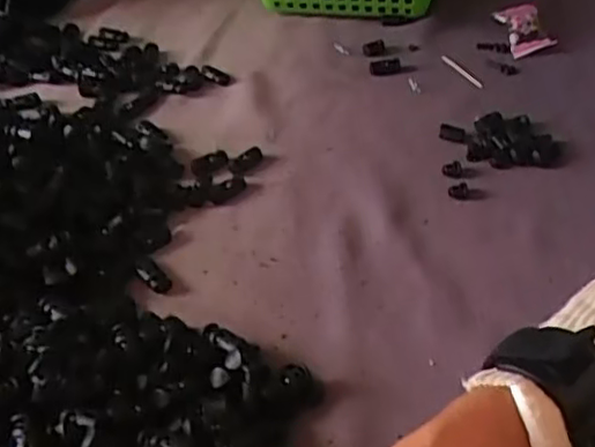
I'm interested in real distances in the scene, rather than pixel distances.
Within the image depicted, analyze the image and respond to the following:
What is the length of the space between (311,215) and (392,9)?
11.63 inches

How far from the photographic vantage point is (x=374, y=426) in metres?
0.382

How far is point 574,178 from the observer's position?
521mm

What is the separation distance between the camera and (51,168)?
1.677 feet

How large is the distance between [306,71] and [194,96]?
101 millimetres

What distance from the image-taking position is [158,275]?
0.467 meters

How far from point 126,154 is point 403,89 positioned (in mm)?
241

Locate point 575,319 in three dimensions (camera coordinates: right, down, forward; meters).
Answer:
(0.119, 0.041, 0.297)

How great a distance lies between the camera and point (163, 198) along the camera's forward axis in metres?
0.521

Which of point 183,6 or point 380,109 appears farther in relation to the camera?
point 183,6

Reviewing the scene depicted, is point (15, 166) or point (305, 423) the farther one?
point (15, 166)

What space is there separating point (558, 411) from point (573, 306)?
0.210 ft

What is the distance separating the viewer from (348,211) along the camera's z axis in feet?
1.676

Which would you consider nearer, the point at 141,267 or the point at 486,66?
the point at 141,267

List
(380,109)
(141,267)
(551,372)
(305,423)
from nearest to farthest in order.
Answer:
(551,372), (305,423), (141,267), (380,109)

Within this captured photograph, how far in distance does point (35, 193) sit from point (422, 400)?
0.916 feet

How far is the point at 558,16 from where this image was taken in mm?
684

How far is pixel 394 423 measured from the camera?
0.383 meters

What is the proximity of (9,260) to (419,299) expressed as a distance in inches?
9.81

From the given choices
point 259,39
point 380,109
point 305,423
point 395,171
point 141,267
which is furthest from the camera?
point 259,39

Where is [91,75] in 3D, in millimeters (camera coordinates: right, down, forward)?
(-174, -127, 633)

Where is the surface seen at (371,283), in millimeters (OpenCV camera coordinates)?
(48, 39, 459)

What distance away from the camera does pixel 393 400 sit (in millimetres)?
394
